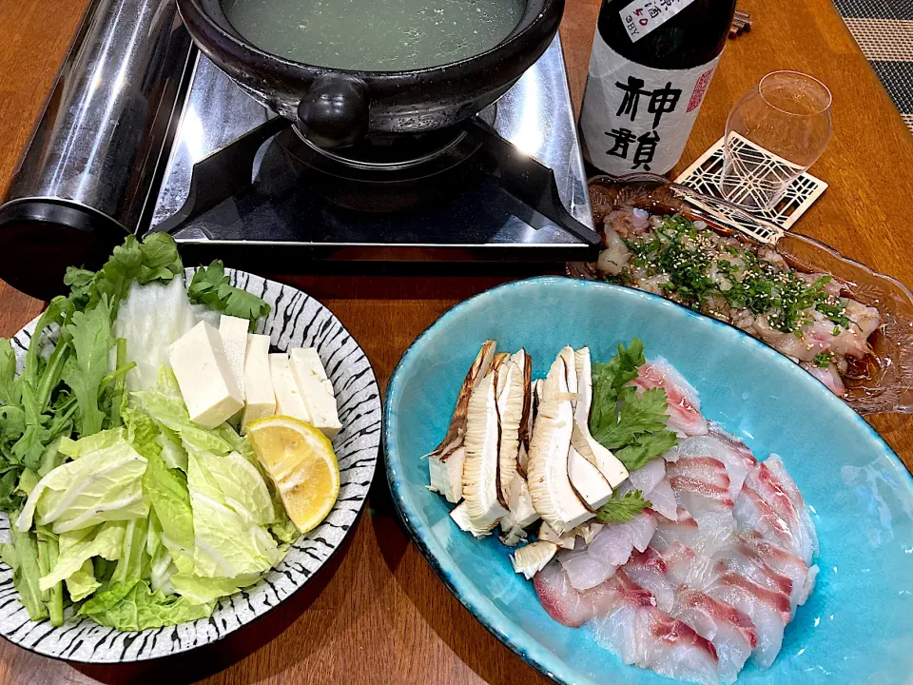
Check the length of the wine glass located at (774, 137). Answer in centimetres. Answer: I make the wine glass located at (774, 137) about 10.1 centimetres.
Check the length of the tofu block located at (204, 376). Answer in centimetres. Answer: I make the tofu block located at (204, 376) about 4.8 centimetres.
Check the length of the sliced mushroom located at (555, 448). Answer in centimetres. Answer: I make the sliced mushroom located at (555, 448) about 8.9 centimetres.
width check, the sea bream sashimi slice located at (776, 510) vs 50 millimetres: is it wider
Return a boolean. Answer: False
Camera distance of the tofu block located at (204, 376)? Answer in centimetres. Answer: Roughly 47.8 centimetres.
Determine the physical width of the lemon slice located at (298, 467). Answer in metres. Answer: Best guess: 0.032 metres.
